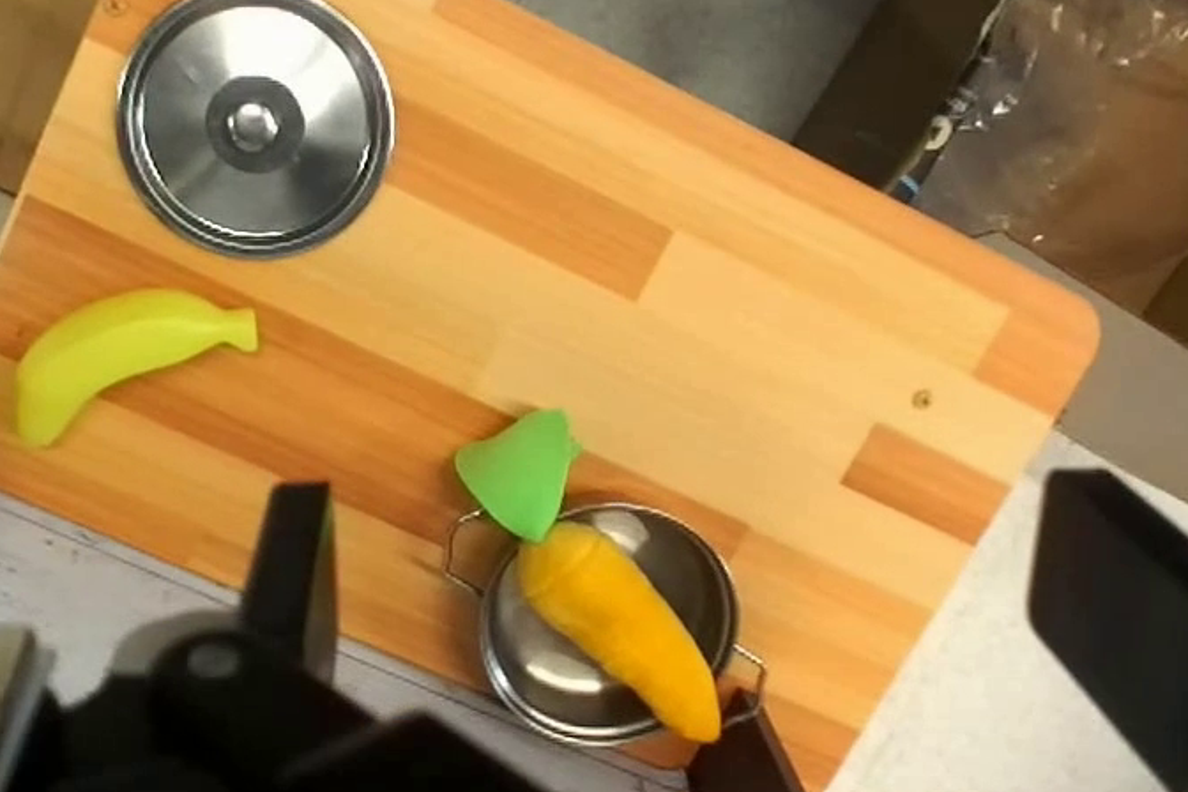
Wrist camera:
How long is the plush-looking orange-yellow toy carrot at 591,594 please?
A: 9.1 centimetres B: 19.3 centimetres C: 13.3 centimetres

A

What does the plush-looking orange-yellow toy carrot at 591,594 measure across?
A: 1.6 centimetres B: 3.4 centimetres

B

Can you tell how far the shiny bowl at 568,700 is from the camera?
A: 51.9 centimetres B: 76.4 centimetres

A

